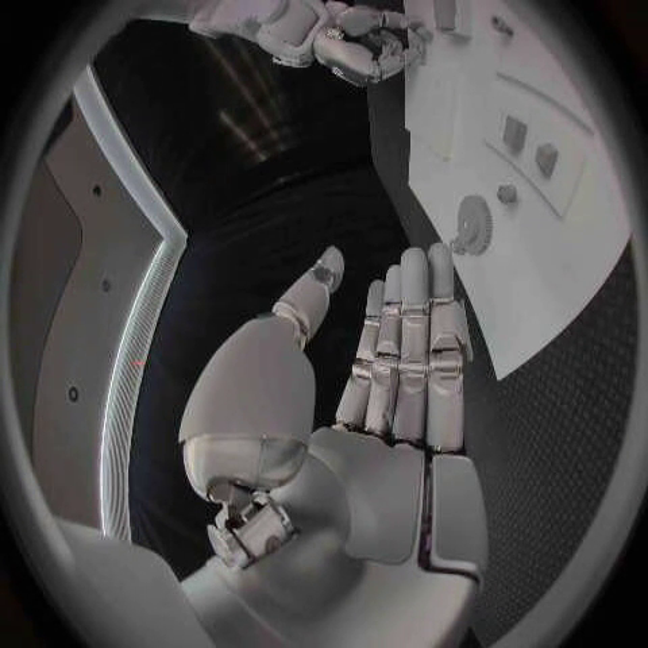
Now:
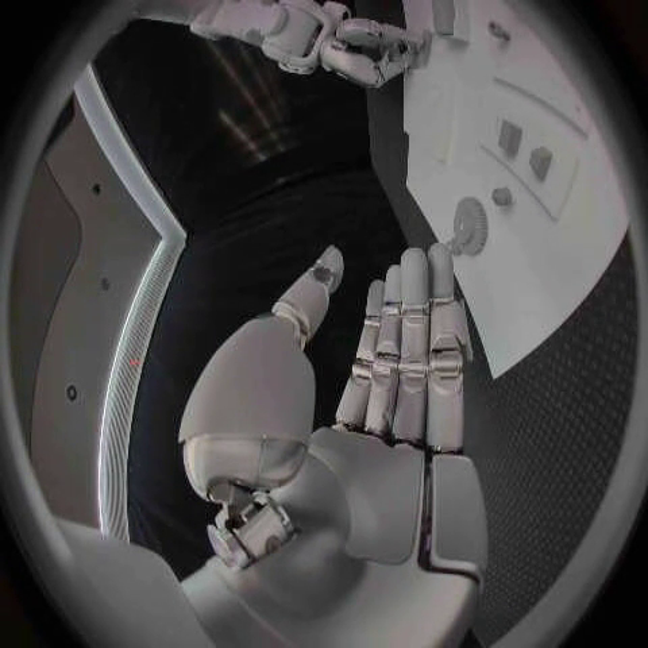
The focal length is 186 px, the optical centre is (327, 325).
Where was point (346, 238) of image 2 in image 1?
[346, 238]
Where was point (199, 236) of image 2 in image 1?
[199, 237]
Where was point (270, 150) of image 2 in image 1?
[270, 150]
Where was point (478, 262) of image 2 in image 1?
[483, 261]
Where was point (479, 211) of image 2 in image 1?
[484, 209]
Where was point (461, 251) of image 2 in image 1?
[464, 250]
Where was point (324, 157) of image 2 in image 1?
[325, 156]
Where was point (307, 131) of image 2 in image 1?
[307, 131]
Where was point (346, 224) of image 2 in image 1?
[347, 224]
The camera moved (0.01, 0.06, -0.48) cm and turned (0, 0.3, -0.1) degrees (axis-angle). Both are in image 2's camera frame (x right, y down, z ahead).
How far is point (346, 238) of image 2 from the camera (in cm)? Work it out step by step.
In image 1: (346, 238)
Lens distortion: too large to triangulate
Estimated depth ≈ 67.5 cm
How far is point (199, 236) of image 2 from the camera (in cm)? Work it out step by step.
In image 1: (199, 237)
Lens distortion: too large to triangulate
Estimated depth ≈ 115.6 cm
